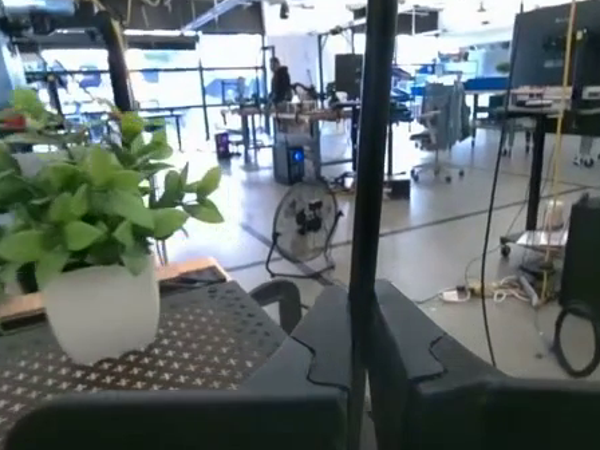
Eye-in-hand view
Between the point at column 537, row 308 and the point at column 307, row 332, the lens is nearest to the point at column 307, row 332.
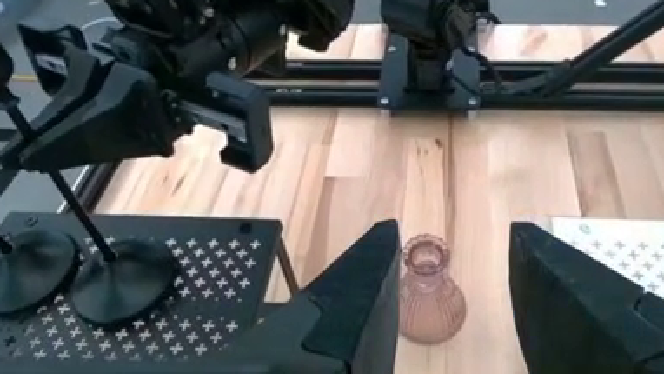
Between the point at column 395, row 192 and the point at column 435, row 272, the lens is nearest to the point at column 435, row 272.
